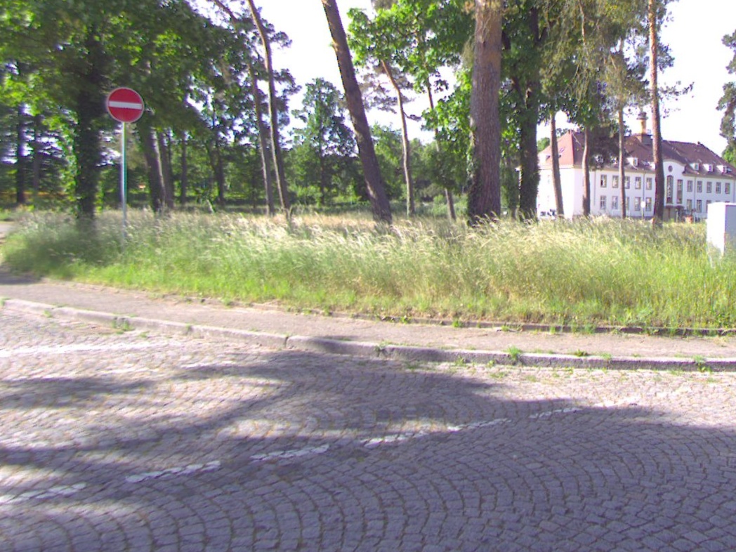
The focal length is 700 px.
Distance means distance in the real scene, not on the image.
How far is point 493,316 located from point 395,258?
196cm

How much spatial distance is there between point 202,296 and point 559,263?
5.23 meters

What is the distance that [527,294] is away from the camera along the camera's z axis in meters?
9.12

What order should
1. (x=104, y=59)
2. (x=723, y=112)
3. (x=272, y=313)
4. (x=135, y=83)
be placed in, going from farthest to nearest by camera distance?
(x=723, y=112) > (x=104, y=59) > (x=135, y=83) > (x=272, y=313)

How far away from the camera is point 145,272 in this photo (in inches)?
467

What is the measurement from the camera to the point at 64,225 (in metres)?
16.3

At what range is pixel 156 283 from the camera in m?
11.6

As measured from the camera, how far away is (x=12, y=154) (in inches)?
3224

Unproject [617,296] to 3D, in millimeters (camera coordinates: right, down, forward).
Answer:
(3297, 275, 8883)

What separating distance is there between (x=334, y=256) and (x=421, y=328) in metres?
2.27

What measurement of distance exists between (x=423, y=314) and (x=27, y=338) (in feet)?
14.8

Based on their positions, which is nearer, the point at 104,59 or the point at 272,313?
the point at 272,313

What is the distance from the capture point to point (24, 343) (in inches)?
324

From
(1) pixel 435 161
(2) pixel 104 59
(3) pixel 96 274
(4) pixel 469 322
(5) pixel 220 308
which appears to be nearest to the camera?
(4) pixel 469 322

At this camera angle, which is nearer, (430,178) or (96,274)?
(96,274)

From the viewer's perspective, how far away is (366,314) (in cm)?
937

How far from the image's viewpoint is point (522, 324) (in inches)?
340

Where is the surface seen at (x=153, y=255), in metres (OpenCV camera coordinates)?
(-3.49, -0.35, 12.30)

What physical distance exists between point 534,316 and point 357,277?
2.71 m

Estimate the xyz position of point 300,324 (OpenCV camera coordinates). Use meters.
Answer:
(-0.79, 0.57, 8.95)

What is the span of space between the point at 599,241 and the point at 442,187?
13106mm

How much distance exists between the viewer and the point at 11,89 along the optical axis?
18222mm

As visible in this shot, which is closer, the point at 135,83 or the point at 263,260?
the point at 263,260
